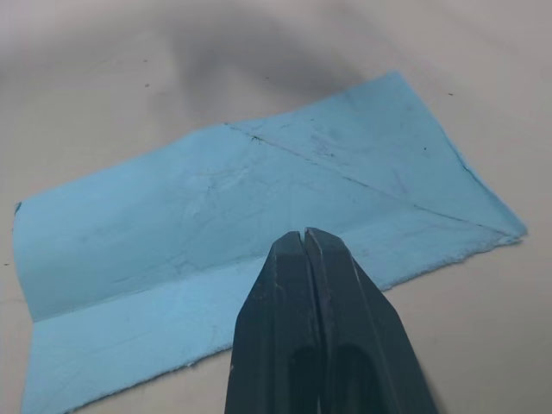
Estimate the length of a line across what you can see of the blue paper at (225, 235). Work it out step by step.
Physical span ≈ 14.8 cm
Opposite edges: (30, 309), (455, 149)
Apparent span = sqrt((455 - 30)^2 + (309 - 149)^2) = 454 px
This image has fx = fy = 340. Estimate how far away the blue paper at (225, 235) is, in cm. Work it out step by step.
Distance = focal length * physical span / apparent span = 340 * 14.8 / 454 = 11.1 cm
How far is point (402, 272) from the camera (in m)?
0.095
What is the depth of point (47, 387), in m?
0.090
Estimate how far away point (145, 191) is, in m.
0.122
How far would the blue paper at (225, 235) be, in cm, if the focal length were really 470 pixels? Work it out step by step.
Distance = focal length * physical span / apparent span = 470 * 14.8 / 454 = 15.3 cm
